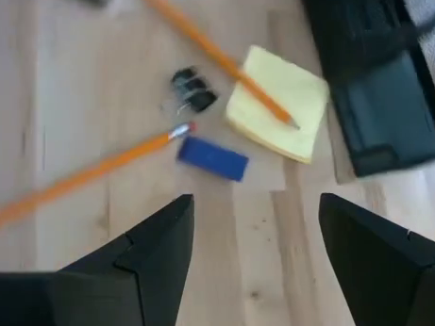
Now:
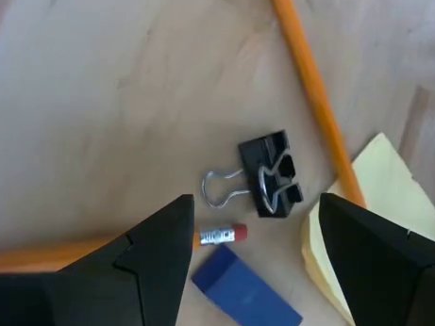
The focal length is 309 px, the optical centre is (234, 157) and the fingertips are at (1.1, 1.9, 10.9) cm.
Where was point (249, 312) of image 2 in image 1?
[214, 162]
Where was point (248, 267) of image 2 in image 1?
[204, 141]
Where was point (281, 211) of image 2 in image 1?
[207, 105]
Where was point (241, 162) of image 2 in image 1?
[176, 91]
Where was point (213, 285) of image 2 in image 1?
[188, 154]
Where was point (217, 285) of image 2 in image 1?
[190, 153]
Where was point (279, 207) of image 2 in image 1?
[205, 103]
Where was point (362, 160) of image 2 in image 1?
[248, 64]
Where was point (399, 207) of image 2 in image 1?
[285, 81]
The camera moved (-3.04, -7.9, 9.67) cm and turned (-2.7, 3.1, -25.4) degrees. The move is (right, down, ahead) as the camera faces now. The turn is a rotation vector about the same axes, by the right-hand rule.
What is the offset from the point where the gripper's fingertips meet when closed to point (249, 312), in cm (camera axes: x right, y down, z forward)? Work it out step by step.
Same point in image 1: (214, 162)
Lens distortion: small
With the camera's turn undone = (214, 162) rotated by (2.7, -3.1, 25.4) degrees = (201, 135)
Parallax in y = 135 - 312 = -177 px
Pixels from centre = 135 - 157 = -22 px
Depth = (focal length · move down - pixels from centre · move ahead) / parallax = (309 · (-7.9) - (-22) · 9.67) / (-177) = (-2441.1 - (-212.74)) / (-177) = -2228.36 / (-177) = 12.6 cm
Right of the camera = (x - centre x) · depth / focal length = (249 - 234) · 12.6 / 309 = 0.6 cm
Down from the camera = (y - centre y) · depth / focal length = (312 - 157) · 12.6 / 309 = 6.3 cm
From the fingertips = (right, down, depth) - fingertips = (0.6, 6.3, 12.6) - (1.1, 1.9, 10.9) = (-0.5, 4.4, 1.7) cm
Would closing now pinch that exact spot? no
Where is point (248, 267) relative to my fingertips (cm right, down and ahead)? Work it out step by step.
Same point in image 1: (204, 141)
Lens distortion: small
With the camera's turn undone = (204, 141) rotated by (2.7, -3.1, 25.4) degrees = (200, 112)
Parallax in y = 112 - 267 = -155 px
Pixels from centre = 112 - 157 = -45 px
Depth = (focal length · move down - pixels from centre · move ahead) / parallax = (309 · (-7.9) - (-45) · 9.67) / (-155) = (-2441.1 - (-435.15)) / (-155) = -2005.95 / (-155) = 12.9 cm
Right of the camera = (x - centre x) · depth / focal length = (248 - 234) · 12.9 / 309 = 0.6 cm
Down from the camera = (y - centre y) · depth / focal length = (267 - 157) · 12.9 / 309 = 4.6 cm
From the fingertips = (right, down, depth) - fingertips = (0.6, 4.6, 12.9) - (1.1, 1.9, 10.9) = (-0.5, 2.7, 2.0) cm
Would closing now pinch that exact spot? no
